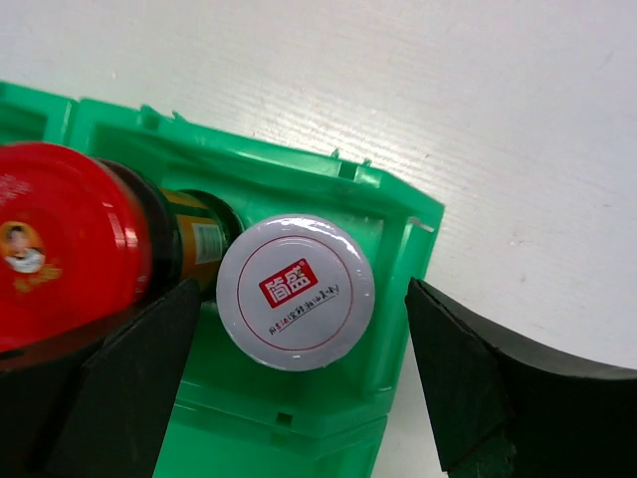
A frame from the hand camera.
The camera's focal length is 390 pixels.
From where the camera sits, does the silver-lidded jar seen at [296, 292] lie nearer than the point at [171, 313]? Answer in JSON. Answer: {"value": false}
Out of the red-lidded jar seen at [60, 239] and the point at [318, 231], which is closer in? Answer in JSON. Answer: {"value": "red-lidded jar seen at [60, 239]"}
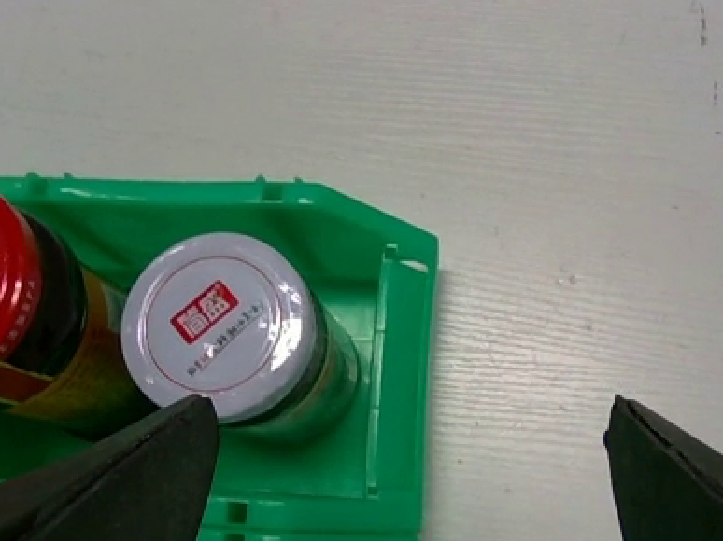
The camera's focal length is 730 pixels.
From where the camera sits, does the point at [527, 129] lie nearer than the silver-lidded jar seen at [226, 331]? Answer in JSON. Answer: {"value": false}
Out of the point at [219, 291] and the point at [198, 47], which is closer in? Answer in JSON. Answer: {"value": "point at [219, 291]"}
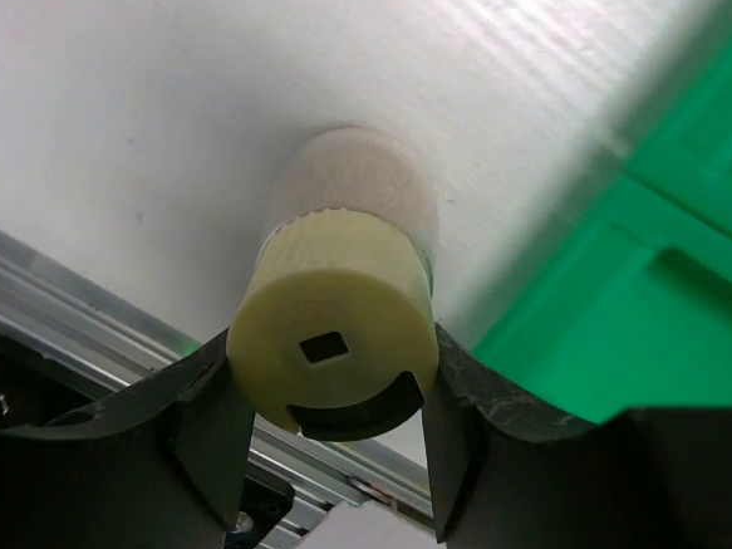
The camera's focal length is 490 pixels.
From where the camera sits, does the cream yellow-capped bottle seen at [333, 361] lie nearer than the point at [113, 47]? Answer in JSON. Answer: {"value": true}
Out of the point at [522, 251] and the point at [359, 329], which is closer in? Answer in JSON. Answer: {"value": "point at [359, 329]"}
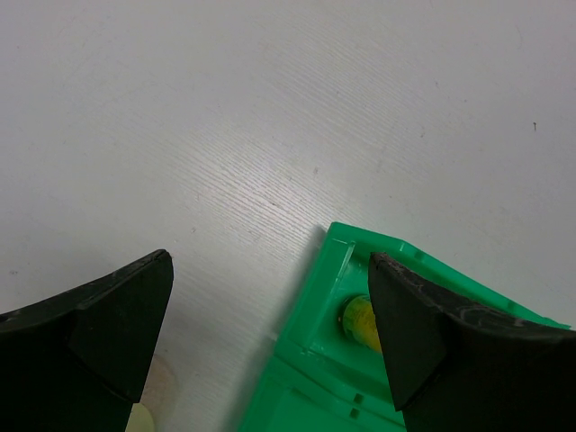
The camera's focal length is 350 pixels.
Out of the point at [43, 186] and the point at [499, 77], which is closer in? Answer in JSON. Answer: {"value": "point at [43, 186]"}
